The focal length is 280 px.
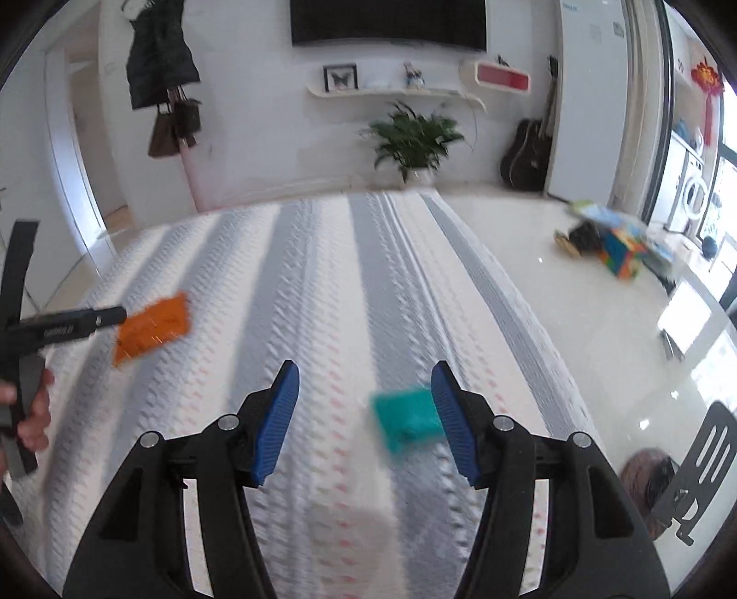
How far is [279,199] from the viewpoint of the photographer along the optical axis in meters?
1.604

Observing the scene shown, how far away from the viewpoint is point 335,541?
4.79 inches

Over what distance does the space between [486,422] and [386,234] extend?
33.1 cm

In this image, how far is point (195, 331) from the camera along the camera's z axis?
0.846 ft

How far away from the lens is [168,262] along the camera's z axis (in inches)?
14.37

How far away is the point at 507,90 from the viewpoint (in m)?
1.135

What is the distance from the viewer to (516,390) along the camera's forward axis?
0.196 meters

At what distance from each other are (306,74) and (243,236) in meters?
1.351

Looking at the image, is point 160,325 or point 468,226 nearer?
point 160,325

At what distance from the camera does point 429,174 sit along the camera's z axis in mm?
1379

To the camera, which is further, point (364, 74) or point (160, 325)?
point (364, 74)

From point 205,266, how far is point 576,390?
453mm

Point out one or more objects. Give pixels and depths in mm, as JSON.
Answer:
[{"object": "striped cloth", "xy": [332, 286], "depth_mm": 300}]

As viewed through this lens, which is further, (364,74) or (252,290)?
(364,74)

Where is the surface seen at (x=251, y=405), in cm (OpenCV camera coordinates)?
(-3.8, 3.4, 8.2)

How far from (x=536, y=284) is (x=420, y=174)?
123.6cm

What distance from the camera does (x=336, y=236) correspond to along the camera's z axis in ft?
1.253

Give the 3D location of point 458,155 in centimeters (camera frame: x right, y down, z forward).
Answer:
(56.7, -89.6, 154.3)
